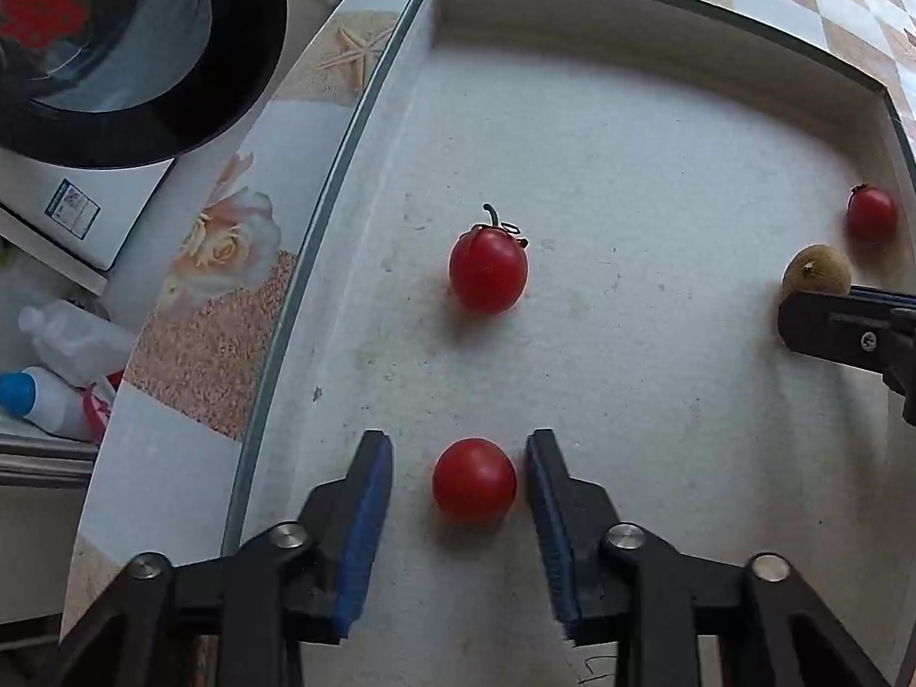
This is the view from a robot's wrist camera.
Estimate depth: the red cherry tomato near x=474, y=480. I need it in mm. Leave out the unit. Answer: 109
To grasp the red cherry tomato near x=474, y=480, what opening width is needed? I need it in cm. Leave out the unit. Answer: 2.0
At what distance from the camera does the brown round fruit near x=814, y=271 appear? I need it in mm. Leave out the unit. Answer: 120
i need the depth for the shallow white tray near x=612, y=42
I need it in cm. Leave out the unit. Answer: 17.4
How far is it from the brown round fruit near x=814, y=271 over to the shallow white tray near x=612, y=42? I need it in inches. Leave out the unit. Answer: 4.9
